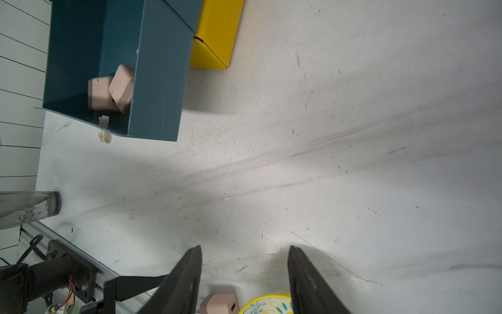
For the TCP to aim directly at the yellow box @ (220,13), the required in-plane correction is 3.3 centimetres left and 14.0 centimetres up.
From the viewpoint of this photo, the yellow box @ (220,13) is 22.4 centimetres away.
